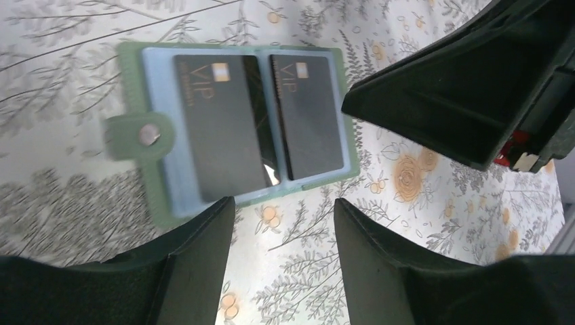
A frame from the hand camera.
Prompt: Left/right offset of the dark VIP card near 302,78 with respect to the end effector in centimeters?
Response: 1.2 right

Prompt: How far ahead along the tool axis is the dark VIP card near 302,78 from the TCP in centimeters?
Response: 9.9

